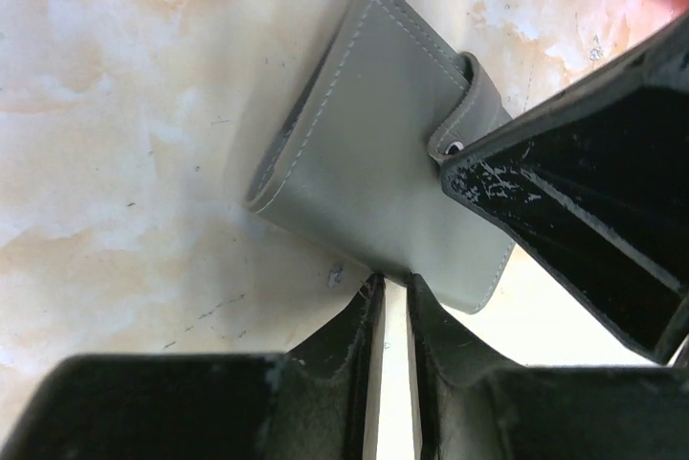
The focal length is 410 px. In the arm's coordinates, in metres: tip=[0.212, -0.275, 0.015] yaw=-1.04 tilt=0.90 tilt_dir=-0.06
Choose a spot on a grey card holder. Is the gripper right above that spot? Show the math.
Grey card holder: at (399, 103)
Where the gripper would land: (393, 283)
Offset right in the picture ≈ -0.004 m
Offset up in the picture ≈ 0.061 m
Picture right, in the arm's axes = (cos(yaw), sin(yaw)) = (cos(-1.04), sin(-1.04)) = (0.506, -0.862)
Picture up, in the arm's axes = (-sin(yaw), cos(yaw)) = (0.862, 0.506)
Move = offset right × picture right + offset up × picture up = -0.004 × (0.506, -0.862) + 0.061 × (0.862, 0.506) = (0.051, 0.034) m
Target = tip + move = (0.212, -0.275) + (0.051, 0.034) = (0.263, -0.241) m
Distance to move = √(0.051² + 0.034²) = 0.061 m
Lined up (within 0.02 m)? 0.061 ≥ 0.02, so no
